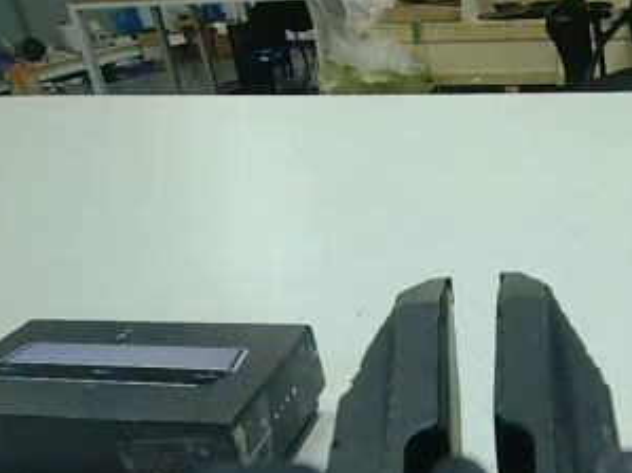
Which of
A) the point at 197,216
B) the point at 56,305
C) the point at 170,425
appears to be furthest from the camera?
the point at 197,216

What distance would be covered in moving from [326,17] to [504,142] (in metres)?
2.196

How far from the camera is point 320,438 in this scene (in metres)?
0.214

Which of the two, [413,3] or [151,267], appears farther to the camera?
[413,3]

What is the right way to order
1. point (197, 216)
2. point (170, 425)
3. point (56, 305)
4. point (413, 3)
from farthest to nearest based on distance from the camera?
point (413, 3), point (197, 216), point (56, 305), point (170, 425)

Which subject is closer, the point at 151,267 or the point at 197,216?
the point at 151,267

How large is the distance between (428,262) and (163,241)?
6.68 inches

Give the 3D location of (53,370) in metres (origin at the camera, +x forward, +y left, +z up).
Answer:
(0.231, 0.084, -0.045)

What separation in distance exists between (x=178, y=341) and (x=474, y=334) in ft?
0.367

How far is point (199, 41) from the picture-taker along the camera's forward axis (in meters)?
3.868

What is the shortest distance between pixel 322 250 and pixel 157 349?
0.485 feet

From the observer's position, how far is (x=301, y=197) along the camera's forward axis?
45.1 cm

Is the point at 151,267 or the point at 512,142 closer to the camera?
the point at 151,267

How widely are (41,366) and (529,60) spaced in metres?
2.612

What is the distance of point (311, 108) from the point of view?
2.328 feet

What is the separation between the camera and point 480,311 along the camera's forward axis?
0.883ft

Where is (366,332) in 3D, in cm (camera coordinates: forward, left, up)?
(27.2, -2.1, -4.1)

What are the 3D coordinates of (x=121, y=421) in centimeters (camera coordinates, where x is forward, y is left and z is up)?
(19.6, 5.5, -5.4)

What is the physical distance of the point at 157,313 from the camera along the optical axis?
1.063ft

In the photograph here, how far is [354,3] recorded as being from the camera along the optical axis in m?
2.526

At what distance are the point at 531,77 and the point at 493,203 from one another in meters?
2.392

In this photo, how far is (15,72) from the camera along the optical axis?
13.192ft

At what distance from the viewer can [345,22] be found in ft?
8.363
